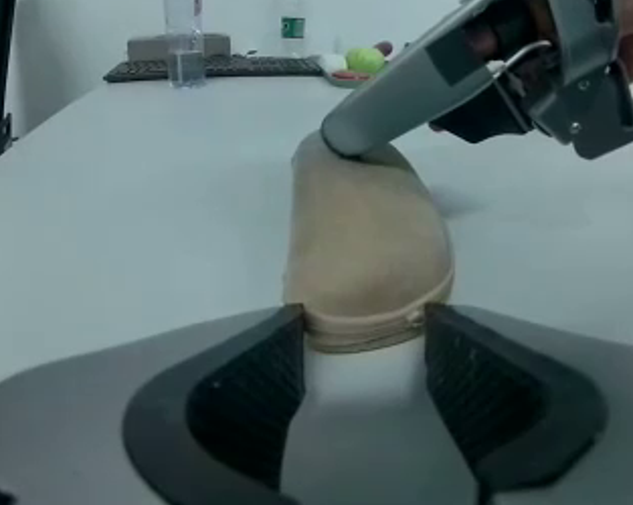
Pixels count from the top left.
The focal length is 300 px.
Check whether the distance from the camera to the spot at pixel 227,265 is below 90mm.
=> no
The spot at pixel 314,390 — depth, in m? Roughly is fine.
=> 0.12m
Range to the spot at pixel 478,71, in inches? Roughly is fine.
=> 4in
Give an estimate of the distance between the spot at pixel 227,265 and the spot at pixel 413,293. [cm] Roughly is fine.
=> 10cm
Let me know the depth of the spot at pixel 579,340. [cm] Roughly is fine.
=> 12cm
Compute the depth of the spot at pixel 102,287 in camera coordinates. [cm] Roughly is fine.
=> 16cm
